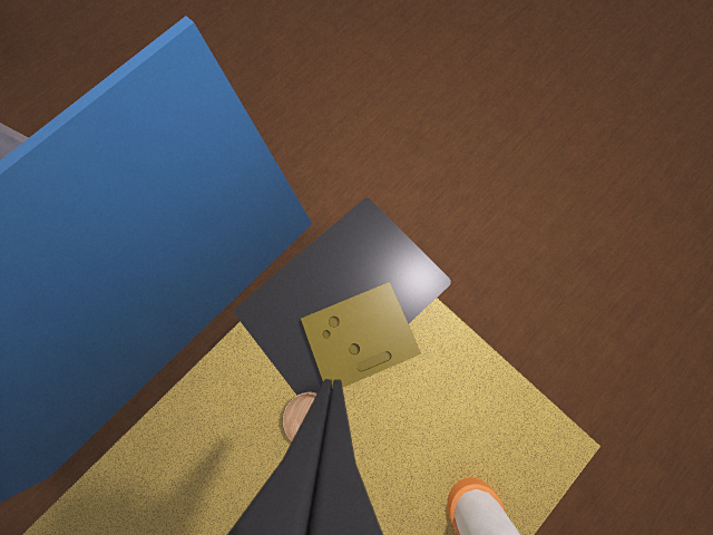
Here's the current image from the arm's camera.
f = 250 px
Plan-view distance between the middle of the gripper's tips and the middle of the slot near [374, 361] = 2.1 inches
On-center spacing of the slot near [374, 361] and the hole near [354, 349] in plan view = 1.7 inches
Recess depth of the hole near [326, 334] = 0.4 inches
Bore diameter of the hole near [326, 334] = 0.6 inches
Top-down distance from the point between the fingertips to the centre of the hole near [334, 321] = 2.0 inches
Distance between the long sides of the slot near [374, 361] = 0.7 inches
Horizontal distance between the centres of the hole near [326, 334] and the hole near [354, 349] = 2.3 inches
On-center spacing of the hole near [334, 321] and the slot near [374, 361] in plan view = 4.1 inches
